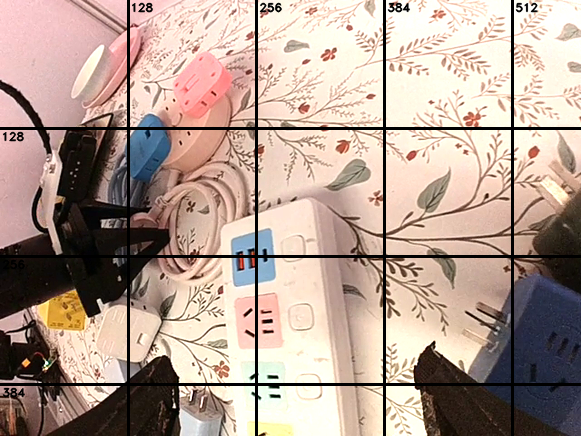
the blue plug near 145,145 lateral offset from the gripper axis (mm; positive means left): 145
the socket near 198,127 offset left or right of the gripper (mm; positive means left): 87
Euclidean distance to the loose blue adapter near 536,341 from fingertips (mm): 94
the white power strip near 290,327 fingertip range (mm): 82
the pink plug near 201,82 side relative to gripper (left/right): left
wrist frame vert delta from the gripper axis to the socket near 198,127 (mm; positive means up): 46
